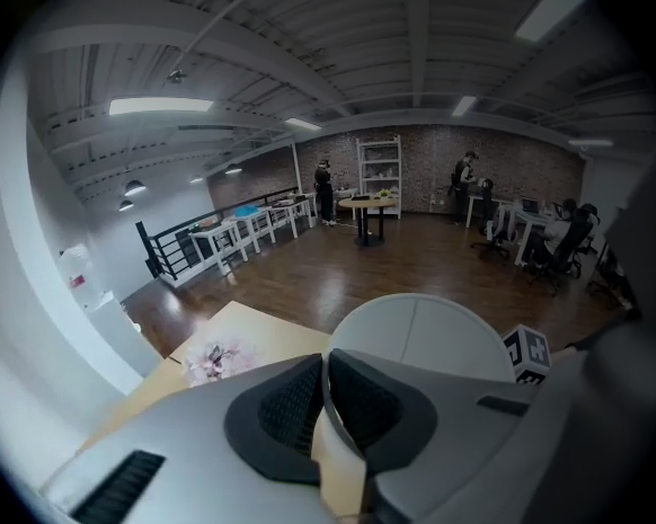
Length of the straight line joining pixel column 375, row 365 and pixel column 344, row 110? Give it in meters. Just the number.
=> 4.44
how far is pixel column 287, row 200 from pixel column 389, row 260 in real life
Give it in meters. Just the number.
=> 2.41
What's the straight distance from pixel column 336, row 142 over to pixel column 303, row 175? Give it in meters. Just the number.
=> 1.33
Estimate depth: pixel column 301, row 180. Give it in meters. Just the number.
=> 4.79
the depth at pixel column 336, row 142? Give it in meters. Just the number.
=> 4.02
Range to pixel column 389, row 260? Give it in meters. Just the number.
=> 2.36
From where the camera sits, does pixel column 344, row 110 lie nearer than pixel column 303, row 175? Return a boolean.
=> true
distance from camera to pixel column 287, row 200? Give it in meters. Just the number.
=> 3.43
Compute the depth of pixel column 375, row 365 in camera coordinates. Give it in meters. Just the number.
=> 0.06
